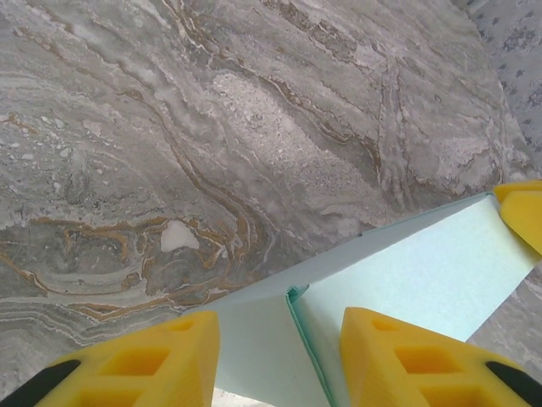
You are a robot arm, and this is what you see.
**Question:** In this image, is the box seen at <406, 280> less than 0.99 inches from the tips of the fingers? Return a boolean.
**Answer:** False

